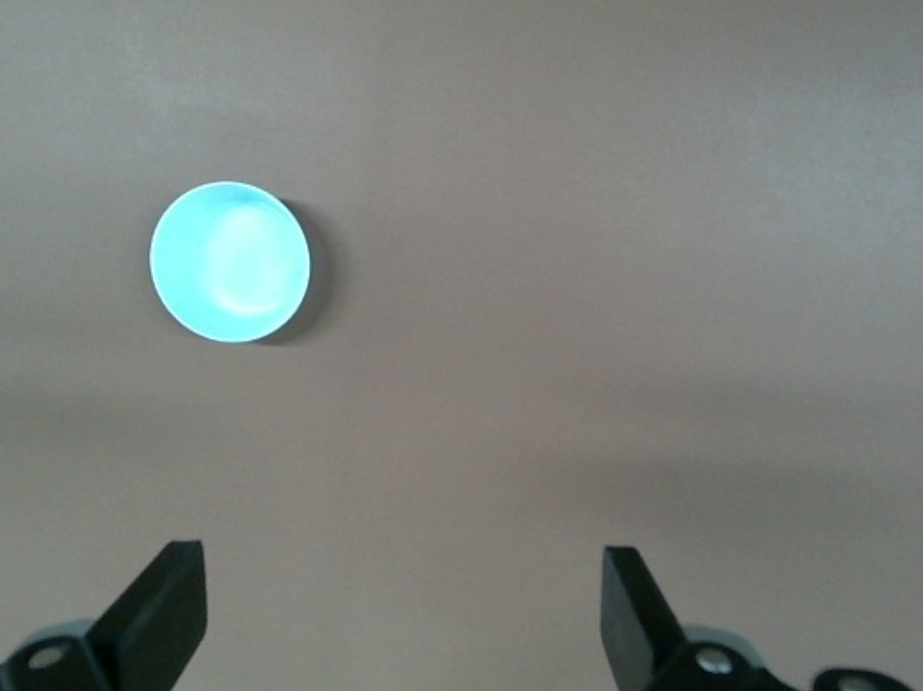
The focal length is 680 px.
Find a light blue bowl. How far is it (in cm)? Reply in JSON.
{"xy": [229, 250], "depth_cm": 54.2}
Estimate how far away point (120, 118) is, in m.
0.53
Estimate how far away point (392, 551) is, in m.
0.58
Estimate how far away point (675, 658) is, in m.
0.11
